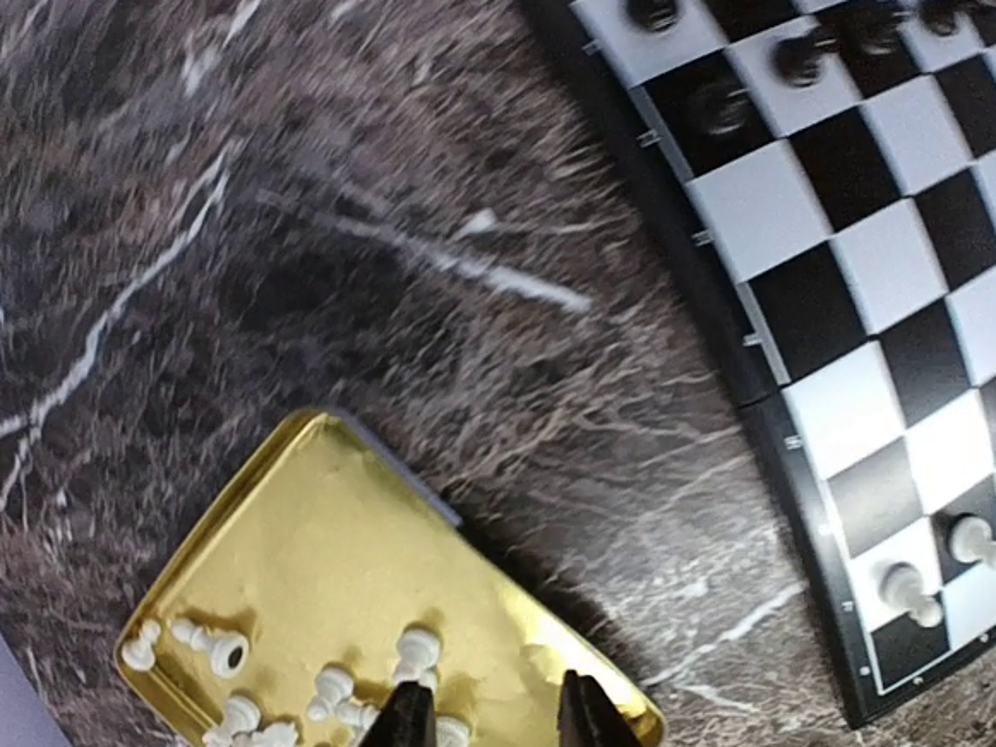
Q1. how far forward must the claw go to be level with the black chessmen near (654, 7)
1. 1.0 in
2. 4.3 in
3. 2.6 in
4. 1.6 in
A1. 2. 4.3 in

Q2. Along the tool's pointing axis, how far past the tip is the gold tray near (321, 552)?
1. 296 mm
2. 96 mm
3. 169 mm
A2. 2. 96 mm

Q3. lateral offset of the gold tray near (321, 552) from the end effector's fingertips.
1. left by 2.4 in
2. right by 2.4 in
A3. 1. left by 2.4 in

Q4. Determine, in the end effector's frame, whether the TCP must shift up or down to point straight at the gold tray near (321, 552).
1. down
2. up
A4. 1. down

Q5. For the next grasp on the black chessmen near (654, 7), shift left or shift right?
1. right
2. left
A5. 1. right

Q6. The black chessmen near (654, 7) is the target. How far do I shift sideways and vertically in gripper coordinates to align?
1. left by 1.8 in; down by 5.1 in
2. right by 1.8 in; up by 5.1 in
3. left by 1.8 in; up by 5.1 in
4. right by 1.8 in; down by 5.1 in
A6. 2. right by 1.8 in; up by 5.1 in

